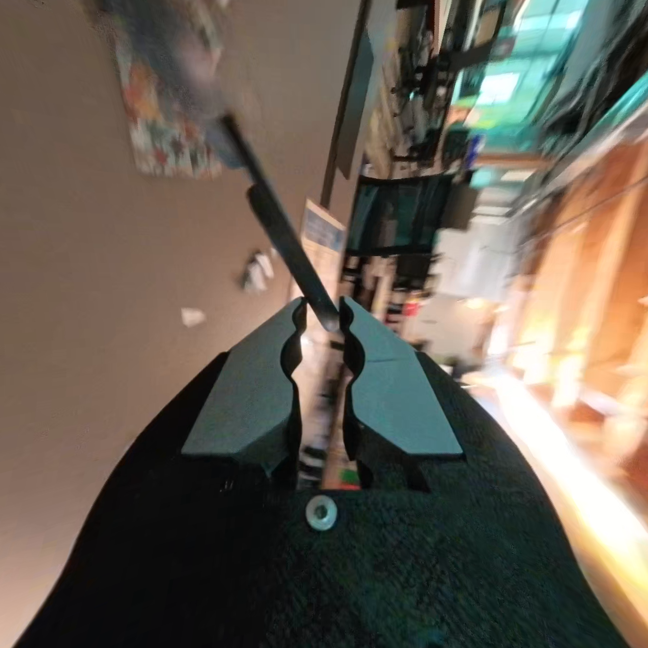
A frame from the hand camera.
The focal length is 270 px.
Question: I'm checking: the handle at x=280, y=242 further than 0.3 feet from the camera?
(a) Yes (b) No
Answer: (a) Yes

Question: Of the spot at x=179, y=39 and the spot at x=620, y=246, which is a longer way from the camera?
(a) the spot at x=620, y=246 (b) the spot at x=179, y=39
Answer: (a) the spot at x=620, y=246

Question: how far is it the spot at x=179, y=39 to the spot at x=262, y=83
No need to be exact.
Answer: 1 foot

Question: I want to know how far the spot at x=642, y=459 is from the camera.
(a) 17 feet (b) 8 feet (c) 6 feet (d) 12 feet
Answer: (b) 8 feet

